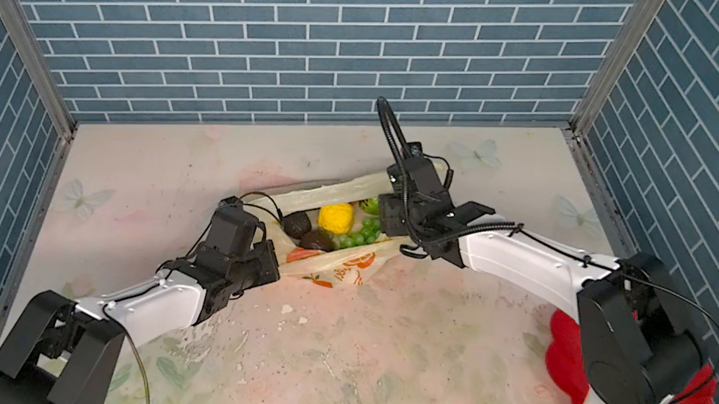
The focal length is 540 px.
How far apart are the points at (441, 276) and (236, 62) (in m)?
0.596
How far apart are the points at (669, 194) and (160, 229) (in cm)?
95.8
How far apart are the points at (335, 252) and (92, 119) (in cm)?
70.1
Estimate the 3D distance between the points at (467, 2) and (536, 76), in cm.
26.3
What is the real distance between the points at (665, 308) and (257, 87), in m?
0.883
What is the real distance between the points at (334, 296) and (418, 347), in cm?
16.6
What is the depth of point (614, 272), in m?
0.520
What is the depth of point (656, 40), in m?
1.022
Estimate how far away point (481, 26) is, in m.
1.079
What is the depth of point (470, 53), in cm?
112.8
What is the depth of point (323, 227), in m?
1.023
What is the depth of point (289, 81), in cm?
118.0
